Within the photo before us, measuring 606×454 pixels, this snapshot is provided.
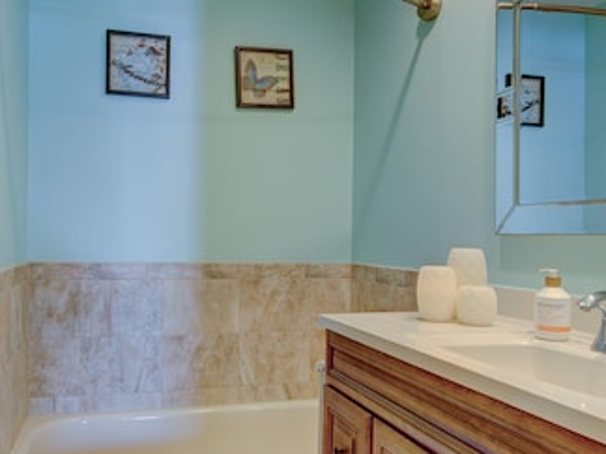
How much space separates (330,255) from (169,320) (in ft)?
2.67

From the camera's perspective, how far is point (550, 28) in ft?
5.01

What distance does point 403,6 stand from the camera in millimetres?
2180

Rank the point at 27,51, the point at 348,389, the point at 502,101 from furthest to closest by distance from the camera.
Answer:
the point at 27,51
the point at 502,101
the point at 348,389

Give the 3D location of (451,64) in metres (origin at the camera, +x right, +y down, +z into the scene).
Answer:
(0.50, -0.56, 1.89)

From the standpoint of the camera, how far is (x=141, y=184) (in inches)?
88.0

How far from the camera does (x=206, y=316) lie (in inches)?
91.6

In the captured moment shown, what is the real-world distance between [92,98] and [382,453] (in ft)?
5.88

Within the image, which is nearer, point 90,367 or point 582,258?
point 582,258

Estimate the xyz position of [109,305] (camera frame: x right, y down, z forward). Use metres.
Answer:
(-0.83, 0.34, 2.18)

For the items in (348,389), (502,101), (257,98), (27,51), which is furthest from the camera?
(257,98)

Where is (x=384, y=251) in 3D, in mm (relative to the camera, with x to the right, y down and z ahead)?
(333, 104, 2294)

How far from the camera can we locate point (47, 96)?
6.90 ft

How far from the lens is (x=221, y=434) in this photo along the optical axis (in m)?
2.28

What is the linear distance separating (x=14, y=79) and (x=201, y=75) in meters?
0.81

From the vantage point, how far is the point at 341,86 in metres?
2.58

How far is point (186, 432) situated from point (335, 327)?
1153 mm

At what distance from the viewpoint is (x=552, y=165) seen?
1513 millimetres

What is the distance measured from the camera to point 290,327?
2466 mm

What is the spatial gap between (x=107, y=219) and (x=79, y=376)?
67 centimetres

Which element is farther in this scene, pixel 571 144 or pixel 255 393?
pixel 255 393

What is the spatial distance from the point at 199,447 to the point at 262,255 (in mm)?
884

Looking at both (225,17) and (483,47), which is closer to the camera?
(483,47)
